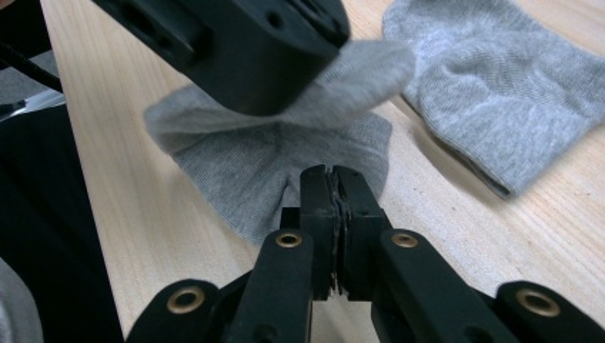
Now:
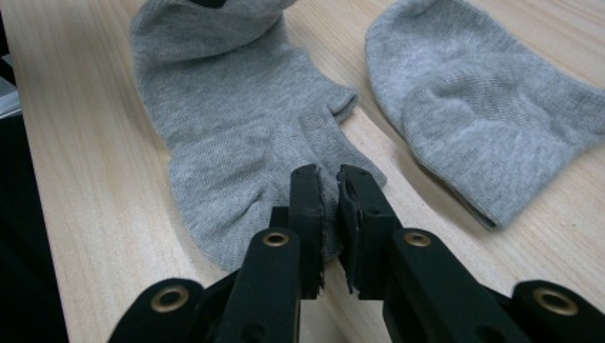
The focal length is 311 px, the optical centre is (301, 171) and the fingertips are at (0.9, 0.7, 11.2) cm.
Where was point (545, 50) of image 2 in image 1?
[562, 30]
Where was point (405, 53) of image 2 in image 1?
[421, 35]
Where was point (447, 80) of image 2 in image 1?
[462, 57]
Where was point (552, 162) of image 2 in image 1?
[567, 133]
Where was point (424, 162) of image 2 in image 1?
[439, 134]
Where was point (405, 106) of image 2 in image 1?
[421, 83]
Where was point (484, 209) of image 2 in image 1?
[497, 176]
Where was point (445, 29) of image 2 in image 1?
[461, 11]
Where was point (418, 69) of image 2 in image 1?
[434, 49]
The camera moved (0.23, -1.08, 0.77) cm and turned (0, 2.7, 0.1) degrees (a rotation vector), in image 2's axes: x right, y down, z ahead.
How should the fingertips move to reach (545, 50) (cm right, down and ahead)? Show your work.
Same point in image 1: (562, 30)
Lens distortion: small
Corrected for the turn = (562, 30) rotated by (0, -2.7, -0.1) degrees = (538, 35)
Shift in y = 35 − 50 = -15 px
Pixels from centre = 35 − 171 = -136 px
Depth = (focal length × move down − pixels from centre × move ahead) / shift = (311 × (-1.08) − (-136) × 0.77) / (-15) = (-335.88 − (-104.72)) / (-15) = -231.16 / (-15) = 15.4 cm
Right of the camera = (x − centre x) × depth / focal length = (545 − 301) × 15.4 / 311 = 12.1 cm
Down from the camera = (y − centre y) × depth / focal length = (50 − 171) × 15.4 / 311 = -6.0 cm
Offset = (right, down, depth) − fingertips = (12.1, -6.0, 15.4) − (0.9, 0.7, 11.2) = (11.2, -6.7, 4.2) cm
Would closing now pinch that exact spot? no
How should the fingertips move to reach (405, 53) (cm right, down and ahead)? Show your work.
Same point in image 1: (421, 35)
Lens distortion: small
Corrected for the turn = (421, 35) rotated by (0, -2.7, -0.1) degrees = (404, 37)
Shift in y = 37 − 53 = -16 px
Pixels from centre = 37 − 171 = -134 px
Depth = (focal length × move down − pixels from centre × move ahead) / shift = (311 × (-1.08) − (-134) × 0.77) / (-16) = (-335.88 − (-103.18)) / (-16) = -232.7 / (-16) = 14.5 cm
Right of the camera = (x − centre x) × depth / focal length = (405 − 301) × 14.5 / 311 = 4.8 cm
Down from the camera = (y − centre y) × depth / focal length = (53 − 171) × 14.5 / 311 = -5.5 cm
Offset = (right, down, depth) − fingertips = (4.8, -5.5, 14.5) − (0.9, 0.7, 11.2) = (3.9, -6.2, 3.3) cm
Would closing now pinch that exact spot? no
